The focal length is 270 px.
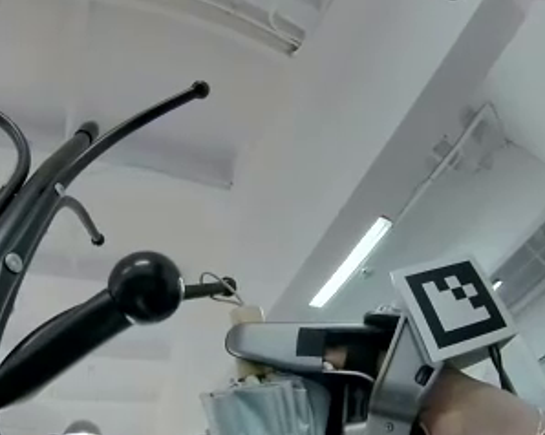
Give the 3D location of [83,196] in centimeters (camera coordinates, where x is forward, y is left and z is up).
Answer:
(223.2, 164.1, 27.6)

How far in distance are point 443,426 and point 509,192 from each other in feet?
10.027

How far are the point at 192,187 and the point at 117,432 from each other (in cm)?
500.8

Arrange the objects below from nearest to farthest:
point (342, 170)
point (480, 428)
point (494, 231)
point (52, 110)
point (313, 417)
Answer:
point (480, 428) → point (313, 417) → point (342, 170) → point (52, 110) → point (494, 231)

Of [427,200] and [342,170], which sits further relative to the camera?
[427,200]

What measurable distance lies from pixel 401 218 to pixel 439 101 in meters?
1.717

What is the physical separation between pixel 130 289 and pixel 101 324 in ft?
0.044

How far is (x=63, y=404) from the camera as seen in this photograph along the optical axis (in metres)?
3.146

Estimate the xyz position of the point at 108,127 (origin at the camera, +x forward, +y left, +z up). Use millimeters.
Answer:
(2043, 1234, 767)

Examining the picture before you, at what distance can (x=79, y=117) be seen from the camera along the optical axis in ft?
6.311

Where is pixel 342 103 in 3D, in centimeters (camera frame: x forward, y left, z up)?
(137.2, -33.3, 56.2)

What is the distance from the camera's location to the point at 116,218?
2.446 meters

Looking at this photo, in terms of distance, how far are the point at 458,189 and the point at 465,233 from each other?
18.60 inches

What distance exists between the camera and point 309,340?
16.1cm

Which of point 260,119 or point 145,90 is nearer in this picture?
point 145,90

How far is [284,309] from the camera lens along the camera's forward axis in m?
1.453

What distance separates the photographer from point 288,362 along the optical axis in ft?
0.513

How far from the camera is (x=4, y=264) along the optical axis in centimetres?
11.8

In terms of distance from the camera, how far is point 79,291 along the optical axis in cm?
271.5

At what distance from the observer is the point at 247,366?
174 mm

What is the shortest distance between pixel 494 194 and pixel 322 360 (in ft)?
10.129

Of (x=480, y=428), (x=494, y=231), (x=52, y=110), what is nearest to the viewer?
(x=480, y=428)
